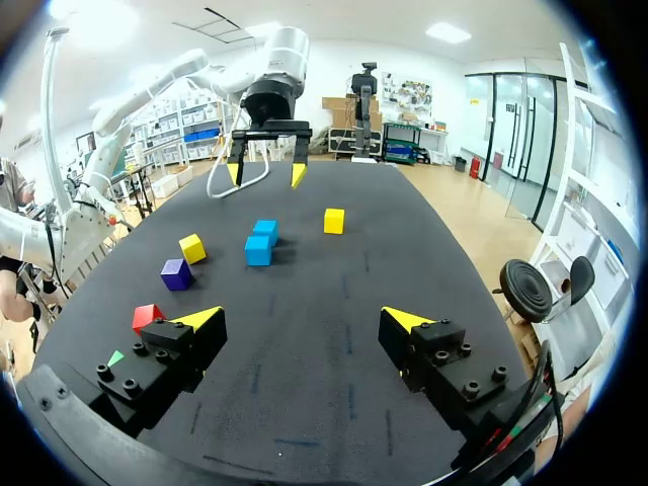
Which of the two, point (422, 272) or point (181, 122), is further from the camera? point (181, 122)
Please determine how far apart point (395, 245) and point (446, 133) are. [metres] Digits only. 4.893
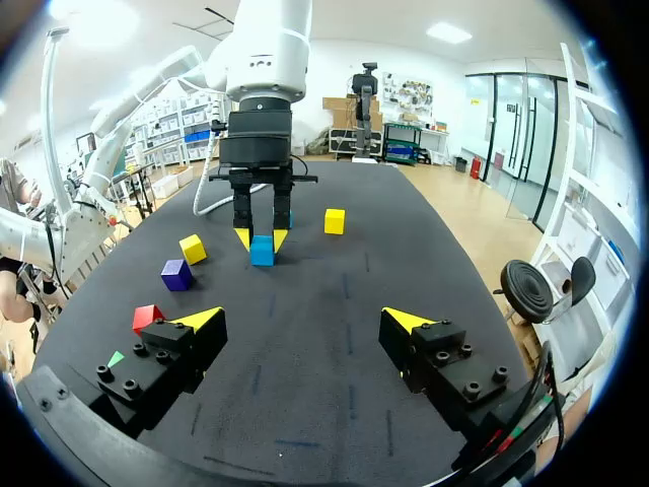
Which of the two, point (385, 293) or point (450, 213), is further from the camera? point (450, 213)
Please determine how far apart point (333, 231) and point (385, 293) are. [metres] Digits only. 0.143
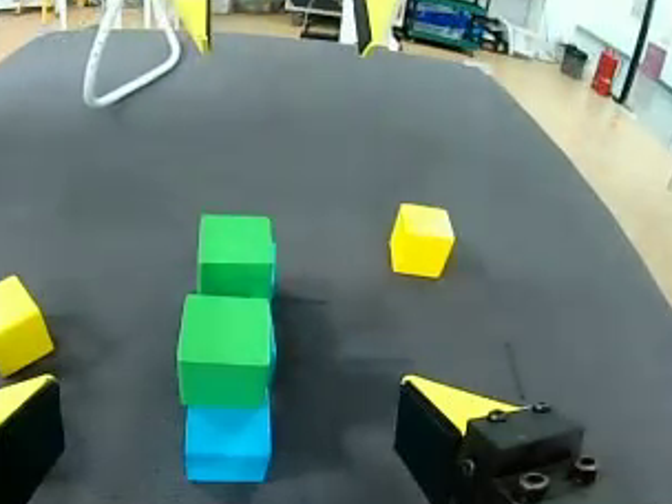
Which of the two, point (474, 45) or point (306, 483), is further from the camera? point (474, 45)
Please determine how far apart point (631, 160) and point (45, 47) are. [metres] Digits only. 3.243
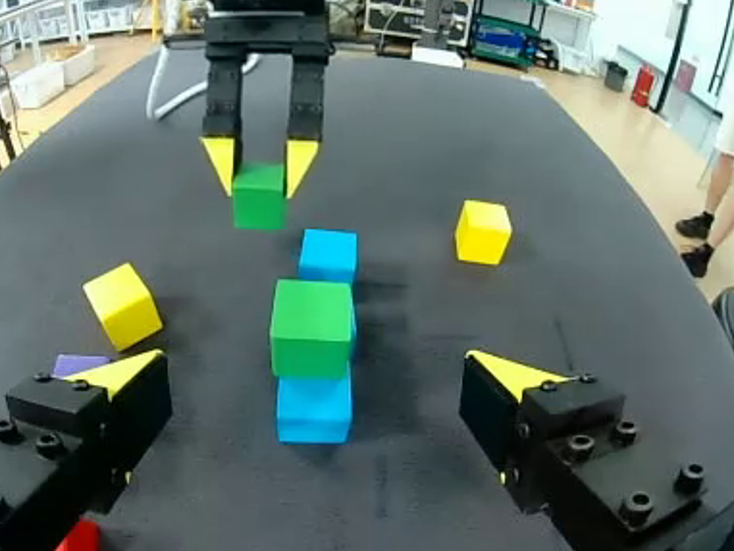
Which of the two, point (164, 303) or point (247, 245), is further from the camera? point (247, 245)
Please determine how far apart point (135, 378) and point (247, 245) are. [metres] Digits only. 0.187
